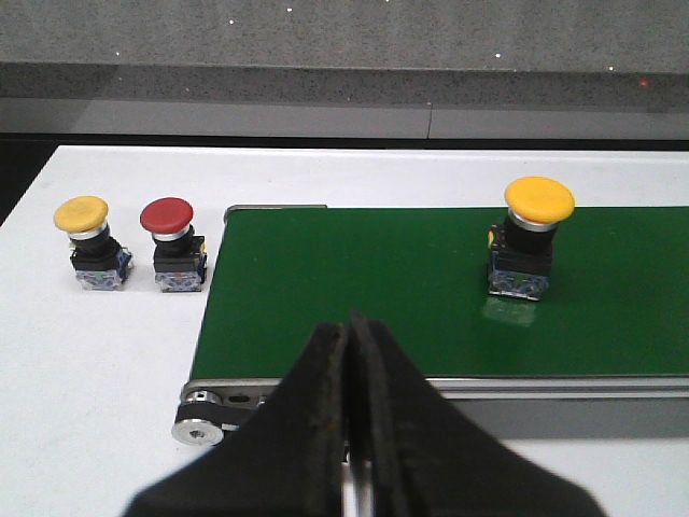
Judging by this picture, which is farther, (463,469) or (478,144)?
(478,144)

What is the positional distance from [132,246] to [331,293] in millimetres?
226

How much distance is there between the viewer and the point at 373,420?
83mm

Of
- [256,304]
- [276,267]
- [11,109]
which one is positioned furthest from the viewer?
[11,109]

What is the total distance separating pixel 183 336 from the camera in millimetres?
404

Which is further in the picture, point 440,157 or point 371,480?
point 440,157

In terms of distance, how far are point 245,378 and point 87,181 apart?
0.35 m

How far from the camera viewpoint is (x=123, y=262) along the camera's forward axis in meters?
0.44

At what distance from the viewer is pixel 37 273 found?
1.481ft

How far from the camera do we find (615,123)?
0.57 meters

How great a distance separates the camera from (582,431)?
34.1 cm

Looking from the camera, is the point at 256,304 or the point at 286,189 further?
the point at 286,189

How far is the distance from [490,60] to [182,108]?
0.33 meters

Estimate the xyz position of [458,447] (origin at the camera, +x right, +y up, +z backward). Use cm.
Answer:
(1.5, -2.7, -6.9)

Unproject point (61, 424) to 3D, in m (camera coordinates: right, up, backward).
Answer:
(-0.186, -0.125, -0.350)

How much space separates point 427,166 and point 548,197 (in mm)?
263

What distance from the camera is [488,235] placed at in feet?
1.27

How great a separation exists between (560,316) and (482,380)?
2.79 inches

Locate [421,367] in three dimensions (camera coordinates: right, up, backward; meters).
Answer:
(0.044, -0.077, -0.305)

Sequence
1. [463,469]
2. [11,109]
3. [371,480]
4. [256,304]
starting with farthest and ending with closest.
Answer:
1. [11,109]
2. [256,304]
3. [371,480]
4. [463,469]

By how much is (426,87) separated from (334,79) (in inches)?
3.75

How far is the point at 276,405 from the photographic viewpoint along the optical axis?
80mm

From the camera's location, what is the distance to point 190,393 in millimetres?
294
